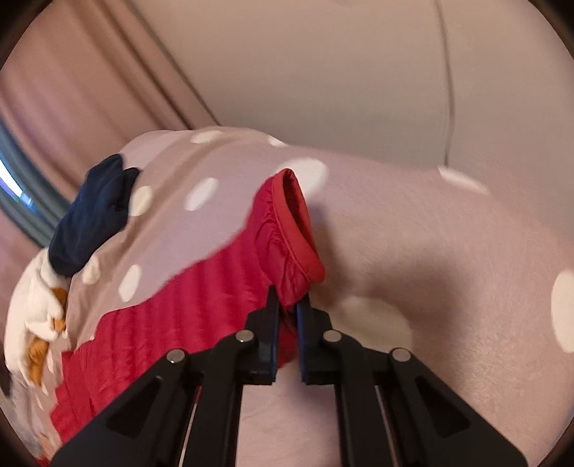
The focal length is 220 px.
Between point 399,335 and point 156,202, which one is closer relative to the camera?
point 399,335

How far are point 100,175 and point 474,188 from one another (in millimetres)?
650

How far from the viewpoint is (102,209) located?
34.7 cm

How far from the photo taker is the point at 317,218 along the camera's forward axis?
0.197 m

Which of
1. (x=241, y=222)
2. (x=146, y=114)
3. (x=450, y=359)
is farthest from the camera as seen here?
(x=146, y=114)

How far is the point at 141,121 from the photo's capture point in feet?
2.992

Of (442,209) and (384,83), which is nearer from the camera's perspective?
(442,209)

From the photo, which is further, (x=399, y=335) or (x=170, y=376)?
(x=399, y=335)

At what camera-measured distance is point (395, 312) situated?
124mm

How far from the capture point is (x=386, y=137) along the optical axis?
599mm

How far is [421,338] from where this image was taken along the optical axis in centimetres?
10.6

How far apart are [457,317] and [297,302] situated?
0.101 metres

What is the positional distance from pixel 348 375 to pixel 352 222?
13.6cm

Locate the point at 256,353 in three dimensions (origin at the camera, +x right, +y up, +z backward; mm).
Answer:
(-11, -44, -73)

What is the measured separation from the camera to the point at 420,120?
466mm

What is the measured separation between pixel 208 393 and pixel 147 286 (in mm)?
271

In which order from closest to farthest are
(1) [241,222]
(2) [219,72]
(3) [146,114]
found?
(1) [241,222] < (2) [219,72] < (3) [146,114]

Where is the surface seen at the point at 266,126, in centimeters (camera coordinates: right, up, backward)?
(-9.3, 49.1, -95.1)

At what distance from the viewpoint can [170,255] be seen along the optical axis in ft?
0.901

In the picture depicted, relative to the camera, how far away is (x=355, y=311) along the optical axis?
13.7 centimetres

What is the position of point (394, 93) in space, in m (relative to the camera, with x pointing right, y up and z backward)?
(0.276, 0.363, -0.449)

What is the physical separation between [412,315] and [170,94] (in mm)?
1378

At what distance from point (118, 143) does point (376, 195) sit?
4.167 feet
